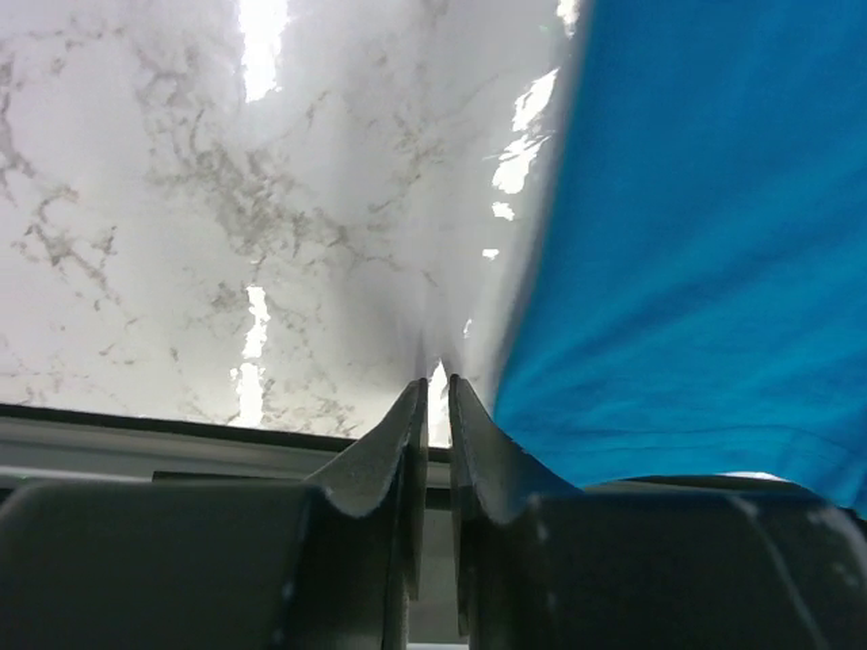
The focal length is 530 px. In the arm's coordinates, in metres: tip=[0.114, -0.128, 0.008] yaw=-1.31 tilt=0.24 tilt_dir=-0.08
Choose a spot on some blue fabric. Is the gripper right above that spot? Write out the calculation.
Blue fabric: pixel (691, 341)
Spot straight below the gripper: (434, 383)
Offset right in the picture ~ 0.070 m
Offset up in the picture ~ 0.014 m
Picture right, in the arm's axes = (cos(yaw), sin(yaw)) = (cos(-1.31), sin(-1.31)) = (0.258, -0.966)
Picture up, in the arm's axes = (-sin(yaw), cos(yaw)) = (0.966, 0.258)
Move = offset right * picture right + offset up * picture up = 0.070 * (0.258, -0.966) + 0.014 * (0.966, 0.258) = (0.032, -0.064) m
Target = tip + move = (0.114, -0.128) + (0.032, -0.064) = (0.146, -0.192) m
Distance to move = sqrt(0.032**2 + (-0.064)**2) = 0.072 m
Lined up (within 0.02 m)? 0.072 >= 0.02, so no
